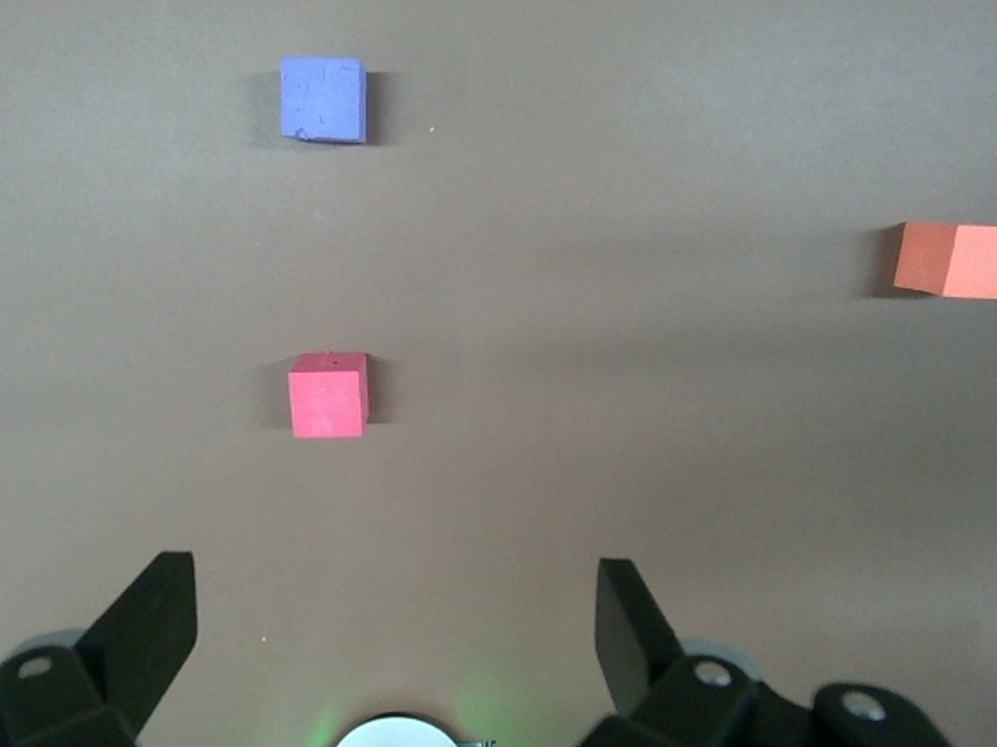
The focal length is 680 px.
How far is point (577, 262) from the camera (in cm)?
61.3
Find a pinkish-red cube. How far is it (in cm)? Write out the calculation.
Location: (329, 396)
Endpoints: (327, 352), (330, 438)
Size in the image = sqrt((330 - 327)^2 + (438 - 352)^2) = 86 px
True size ≈ 7.8 cm
Depth = focal length * true size / size in the image = 680 * 7.8 / 86 = 61.7 cm
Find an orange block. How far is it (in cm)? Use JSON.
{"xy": [945, 259], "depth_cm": 56.2}
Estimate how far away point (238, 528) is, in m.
0.668
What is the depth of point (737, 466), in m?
0.661
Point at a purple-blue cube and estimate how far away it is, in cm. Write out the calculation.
Location: (324, 99)
Endpoints: (280, 100), (366, 100)
Size in the image = 366 - 280 = 86 px
True size ≈ 6.6 cm
Depth = focal length * true size / size in the image = 680 * 6.6 / 86 = 52.2 cm
